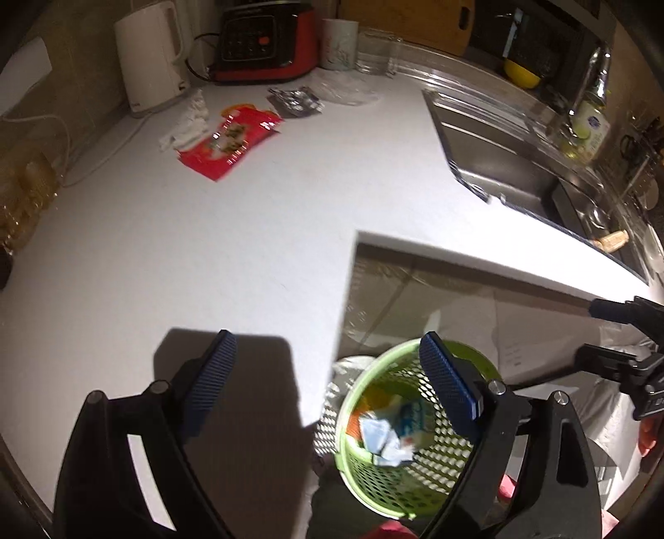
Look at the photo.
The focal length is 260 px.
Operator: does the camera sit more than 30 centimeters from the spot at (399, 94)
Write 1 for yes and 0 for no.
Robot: 1
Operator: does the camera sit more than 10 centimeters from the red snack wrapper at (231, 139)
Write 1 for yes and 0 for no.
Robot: 1
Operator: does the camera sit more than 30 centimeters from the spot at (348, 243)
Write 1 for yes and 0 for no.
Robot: 0
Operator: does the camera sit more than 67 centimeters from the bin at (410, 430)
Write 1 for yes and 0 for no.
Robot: 0
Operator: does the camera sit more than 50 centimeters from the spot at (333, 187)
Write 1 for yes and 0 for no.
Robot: 0
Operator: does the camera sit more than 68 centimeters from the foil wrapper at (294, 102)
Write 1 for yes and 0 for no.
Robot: 0
